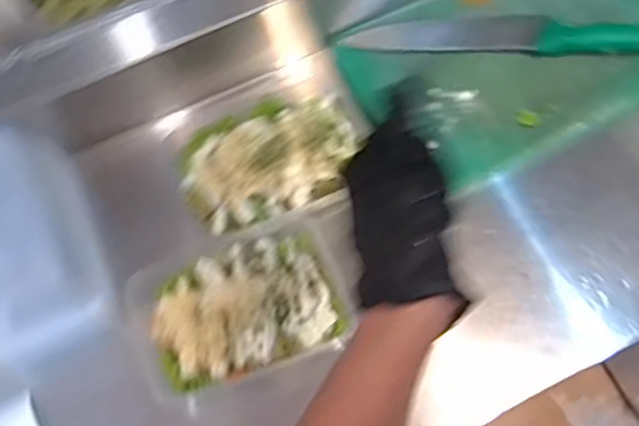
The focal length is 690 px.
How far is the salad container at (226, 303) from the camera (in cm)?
57.6
